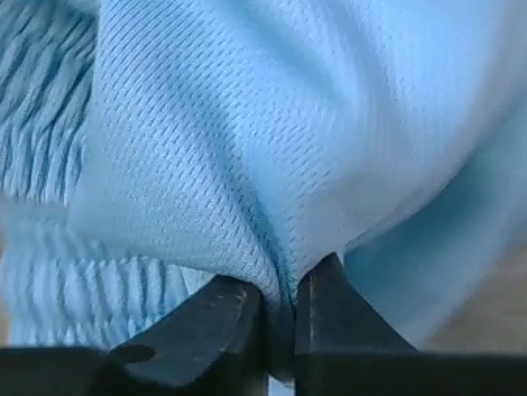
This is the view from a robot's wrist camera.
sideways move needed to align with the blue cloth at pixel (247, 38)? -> 6 mm to the left.
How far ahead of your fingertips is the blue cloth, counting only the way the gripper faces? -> 9 mm.
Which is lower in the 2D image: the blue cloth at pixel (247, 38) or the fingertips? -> The fingertips.
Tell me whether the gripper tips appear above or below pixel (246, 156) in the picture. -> Below.
